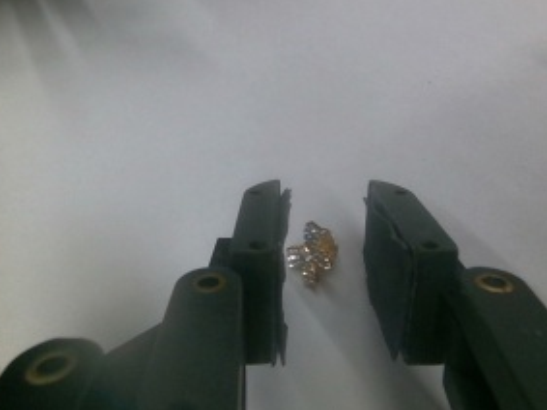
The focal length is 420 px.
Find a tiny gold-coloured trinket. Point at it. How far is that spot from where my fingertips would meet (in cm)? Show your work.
Where the fingertips would meet: at (320, 221), depth ≈ 11.2 cm
Tiny gold-coloured trinket: at (310, 256), depth ≈ 12.2 cm
Ahead = object depth - fingertip depth = 12.2 - 11.2 = 1.0 cm
Right of the fingertips ≈ -0.2 cm
Down from the fingertips ≈ 1.1 cm
Distance = √(ahead² + right² + down²) = √(1.0² + (-0.2)² + 1.1²) = 1.5 cm
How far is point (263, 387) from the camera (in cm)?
10.5
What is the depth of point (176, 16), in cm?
20.9
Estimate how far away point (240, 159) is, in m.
0.15
